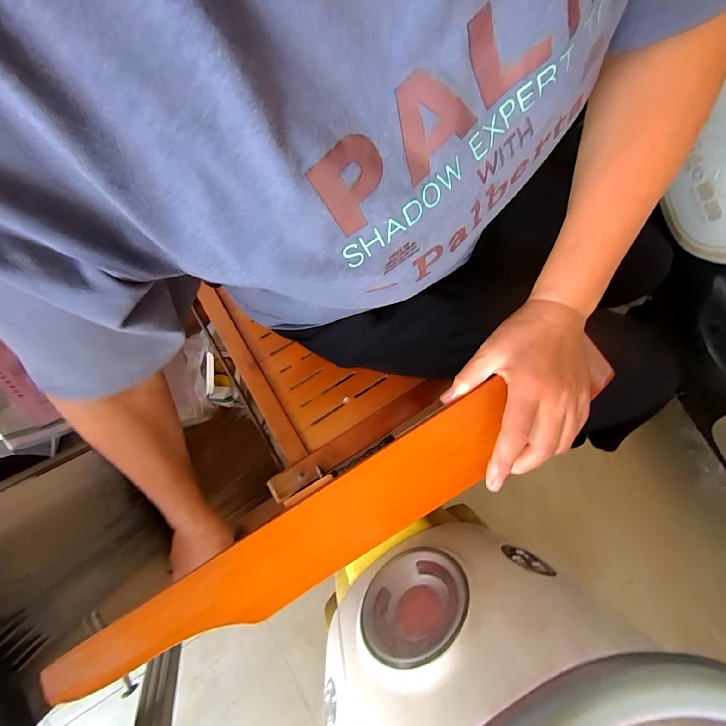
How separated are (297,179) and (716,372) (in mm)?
755

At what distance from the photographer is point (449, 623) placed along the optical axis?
11.72 inches

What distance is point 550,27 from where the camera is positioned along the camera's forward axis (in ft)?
0.564

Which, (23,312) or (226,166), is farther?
(23,312)

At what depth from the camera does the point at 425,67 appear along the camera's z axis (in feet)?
0.559

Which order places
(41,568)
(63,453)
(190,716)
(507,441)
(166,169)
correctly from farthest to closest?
(190,716)
(63,453)
(41,568)
(507,441)
(166,169)

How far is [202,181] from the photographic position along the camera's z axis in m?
0.159

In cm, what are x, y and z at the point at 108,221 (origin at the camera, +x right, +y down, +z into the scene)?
(-12.7, -7.0, 17.4)

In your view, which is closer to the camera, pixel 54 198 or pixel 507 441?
pixel 54 198

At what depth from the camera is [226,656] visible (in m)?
0.727

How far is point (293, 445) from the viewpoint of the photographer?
20.92 inches

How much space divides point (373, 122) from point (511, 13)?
80 mm

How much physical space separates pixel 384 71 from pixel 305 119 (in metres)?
0.046

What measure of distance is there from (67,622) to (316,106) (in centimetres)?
60.5

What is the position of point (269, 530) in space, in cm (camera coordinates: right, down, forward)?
(-8.6, 15.4, 32.0)

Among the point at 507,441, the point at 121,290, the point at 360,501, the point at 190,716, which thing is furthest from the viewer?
the point at 190,716

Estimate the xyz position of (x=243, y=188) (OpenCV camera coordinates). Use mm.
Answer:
(-56, -82, 164)

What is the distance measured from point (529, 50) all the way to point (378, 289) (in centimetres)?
14.5

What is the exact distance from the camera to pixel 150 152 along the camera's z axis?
5.78 inches

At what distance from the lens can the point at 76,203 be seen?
0.528 ft

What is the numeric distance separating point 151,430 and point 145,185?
282mm

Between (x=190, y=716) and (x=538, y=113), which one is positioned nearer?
(x=538, y=113)

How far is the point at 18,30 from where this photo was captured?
112mm
